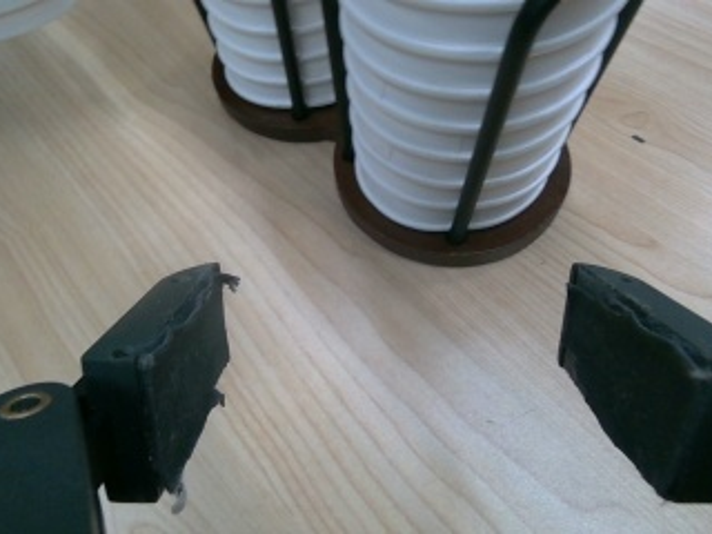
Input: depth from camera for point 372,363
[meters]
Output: Approximately 0.188m.
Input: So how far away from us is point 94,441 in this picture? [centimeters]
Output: About 6.6cm.
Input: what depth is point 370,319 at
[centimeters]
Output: Its depth is about 19.7cm.
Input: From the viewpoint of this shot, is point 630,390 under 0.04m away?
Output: No.
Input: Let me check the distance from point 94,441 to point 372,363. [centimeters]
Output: They're about 13.0cm apart.
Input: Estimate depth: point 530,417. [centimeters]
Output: Looks like 17.4cm.
